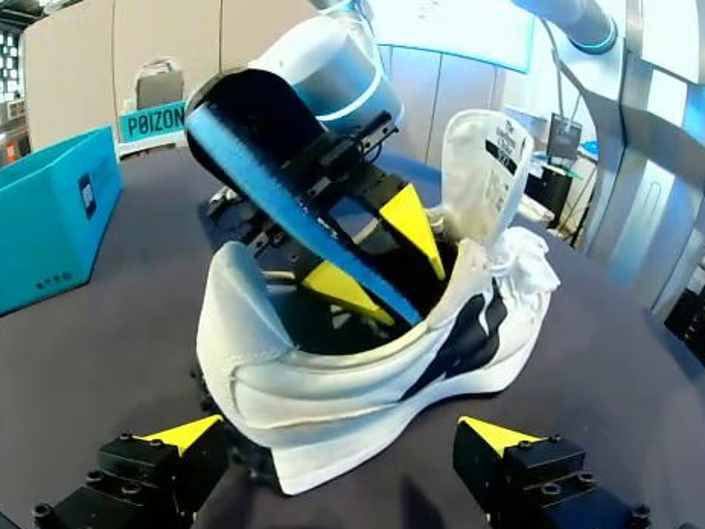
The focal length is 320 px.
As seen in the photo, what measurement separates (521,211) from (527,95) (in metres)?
1.286

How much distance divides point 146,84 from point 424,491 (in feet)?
6.237

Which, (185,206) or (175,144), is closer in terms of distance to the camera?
(185,206)

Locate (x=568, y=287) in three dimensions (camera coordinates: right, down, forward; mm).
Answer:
(266, 20, 332)

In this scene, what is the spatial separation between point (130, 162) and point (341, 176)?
2.713 feet

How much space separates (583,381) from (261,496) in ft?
0.865

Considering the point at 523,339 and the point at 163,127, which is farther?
the point at 163,127

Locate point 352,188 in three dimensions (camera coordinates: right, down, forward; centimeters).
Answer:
(0.0, -4.3, 17.7)

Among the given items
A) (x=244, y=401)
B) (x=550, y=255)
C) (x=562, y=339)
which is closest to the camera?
(x=244, y=401)

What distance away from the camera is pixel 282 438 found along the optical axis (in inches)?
5.01

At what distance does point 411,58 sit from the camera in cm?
204.3

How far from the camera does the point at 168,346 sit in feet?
0.709

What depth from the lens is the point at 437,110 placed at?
7.789 feet

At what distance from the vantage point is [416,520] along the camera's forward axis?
0.421 feet

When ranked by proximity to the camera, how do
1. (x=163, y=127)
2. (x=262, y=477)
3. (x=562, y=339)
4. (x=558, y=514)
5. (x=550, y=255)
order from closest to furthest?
(x=558, y=514)
(x=262, y=477)
(x=562, y=339)
(x=550, y=255)
(x=163, y=127)

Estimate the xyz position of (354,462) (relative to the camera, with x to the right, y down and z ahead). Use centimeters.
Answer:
(0.1, 10.5, 14.9)

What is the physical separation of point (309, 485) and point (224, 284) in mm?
115

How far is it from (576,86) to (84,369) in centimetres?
91.0

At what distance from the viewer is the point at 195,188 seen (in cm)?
50.1

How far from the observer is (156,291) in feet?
0.884

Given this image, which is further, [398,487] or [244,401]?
[398,487]

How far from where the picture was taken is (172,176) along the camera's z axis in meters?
0.567

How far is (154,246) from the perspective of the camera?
338mm
